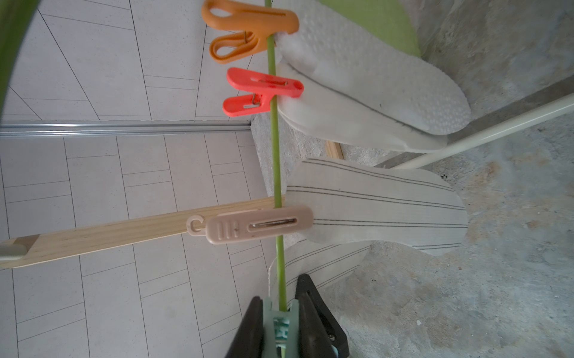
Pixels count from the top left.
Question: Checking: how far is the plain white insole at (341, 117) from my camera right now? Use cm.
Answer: Estimated at 14.0 cm.

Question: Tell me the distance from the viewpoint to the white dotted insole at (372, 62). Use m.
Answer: Estimated at 0.143 m.

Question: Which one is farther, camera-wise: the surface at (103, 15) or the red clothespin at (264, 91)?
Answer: It would be the surface at (103, 15).

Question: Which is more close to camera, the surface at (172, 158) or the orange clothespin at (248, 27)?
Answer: The orange clothespin at (248, 27), it seems.

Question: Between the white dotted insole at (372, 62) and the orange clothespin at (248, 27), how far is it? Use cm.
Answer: Somewhere around 8.9 cm.

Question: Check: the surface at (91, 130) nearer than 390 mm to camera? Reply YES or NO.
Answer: NO

